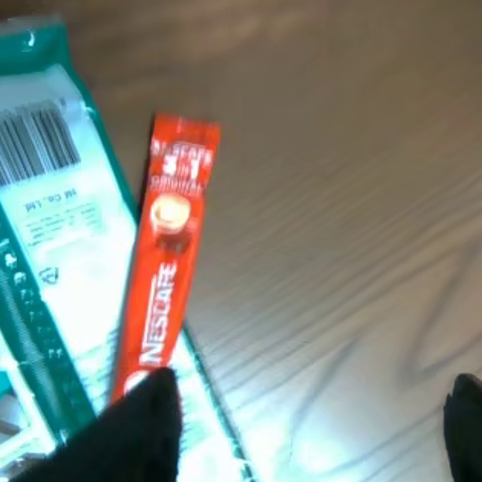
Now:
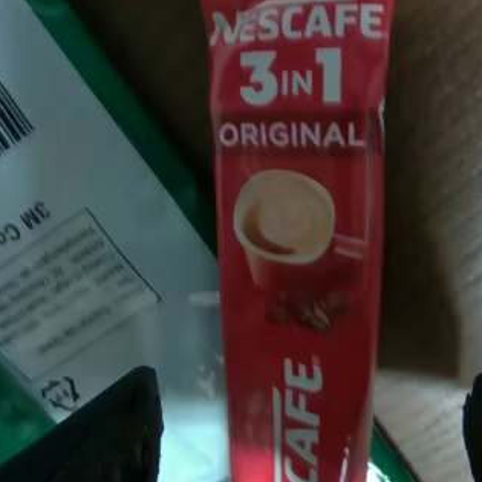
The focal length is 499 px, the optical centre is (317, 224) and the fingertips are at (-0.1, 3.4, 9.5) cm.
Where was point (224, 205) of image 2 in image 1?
[148, 204]
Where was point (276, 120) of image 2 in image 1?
[174, 178]
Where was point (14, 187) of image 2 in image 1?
[66, 180]
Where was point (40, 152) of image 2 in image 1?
[81, 170]
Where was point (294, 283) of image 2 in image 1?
[169, 236]
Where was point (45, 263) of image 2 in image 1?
[67, 212]
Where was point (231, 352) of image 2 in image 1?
[139, 259]
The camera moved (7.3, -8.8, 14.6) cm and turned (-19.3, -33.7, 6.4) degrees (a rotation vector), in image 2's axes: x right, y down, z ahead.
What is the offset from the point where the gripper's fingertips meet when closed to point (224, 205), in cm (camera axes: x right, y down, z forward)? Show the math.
Match in image 1: (148, 204)
Lens distortion: small
Without the rotation = (148, 204) rotated by (19.3, 33.7, -6.4) degrees = (440, 27)
Parallax in x = 440 - 224 = 216 px
Pixels from centre = 440 - 317 = 123 px
Depth = (focal length × move right - pixels from centre × move ahead) / parallax = (499 × 7.3 - 123 × 14.6) / 216 = (3642.7 - 1795.8) / 216 = 1846.9 / 216 = 8.6 cm
Right of the camera = (x - centre x) × depth / focal length = (224 - 317) × 8.6 / 499 = -1.6 cm
Down from the camera = (y - centre y) × depth / focal length = (205 - 224) × 8.6 / 499 = -0.3 cm
From the fingertips = (right, down, depth) - fingertips = (-1.6, -0.3, 8.6) - (-0.1, 3.4, 9.5) = (-1.5, -3.7, -0.9) cm
Is that point where the fingertips would close? no
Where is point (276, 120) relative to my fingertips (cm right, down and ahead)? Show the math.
Match in image 1: (174, 178)
Lens distortion: small
Without the rotation = (174, 178) rotated by (19.3, 33.7, -6.4) degrees = (464, -9)
Parallax in x = 464 - 276 = 188 px
Pixels from centre = 464 - 317 = 147 px
Depth = (focal length × move right - pixels from centre × move ahead) / parallax = (499 × 7.3 - 147 × 14.6) / 188 = (3642.7 - 2146.2) / 188 = 1496.5 / 188 = 8.0 cm
Right of the camera = (x - centre x) × depth / focal length = (276 - 317) × 8.0 / 499 = -0.7 cm
Down from the camera = (y - centre y) × depth / focal length = (120 - 224) × 8.0 / 499 = -1.7 cm
From the fingertips = (right, down, depth) - fingertips = (-0.7, -1.7, 8.0) - (-0.1, 3.4, 9.5) = (-0.6, -5.1, -1.5) cm
Is that point where the fingertips would close? no
